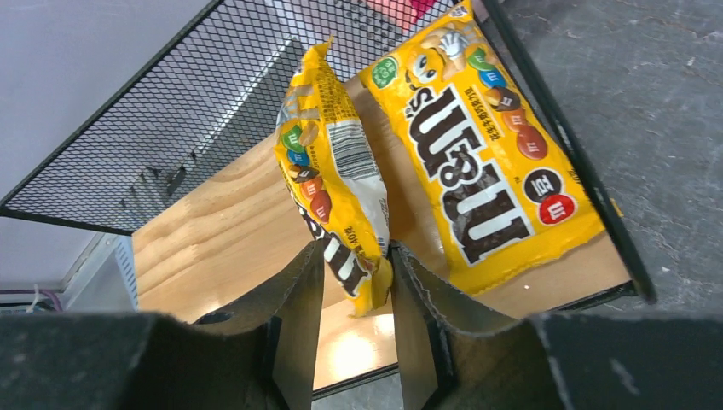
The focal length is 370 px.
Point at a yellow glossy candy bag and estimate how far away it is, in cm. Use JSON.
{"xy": [516, 215], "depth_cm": 13.6}
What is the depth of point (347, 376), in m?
0.179
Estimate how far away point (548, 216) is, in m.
0.133
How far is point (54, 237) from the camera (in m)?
0.581
